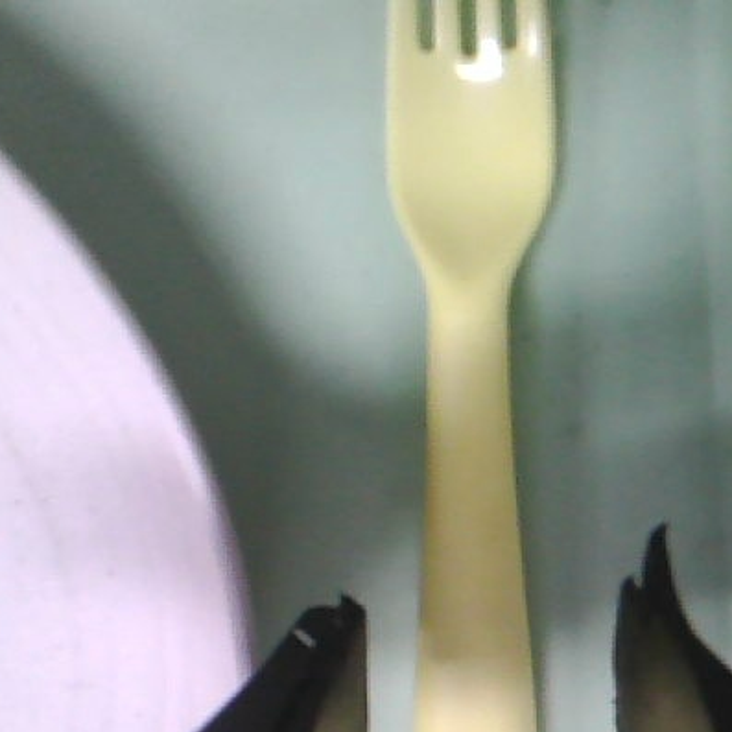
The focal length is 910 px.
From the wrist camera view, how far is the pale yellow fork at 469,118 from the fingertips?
78 millimetres.
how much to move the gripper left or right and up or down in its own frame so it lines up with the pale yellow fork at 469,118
Left 3 millimetres, then up 65 millimetres.
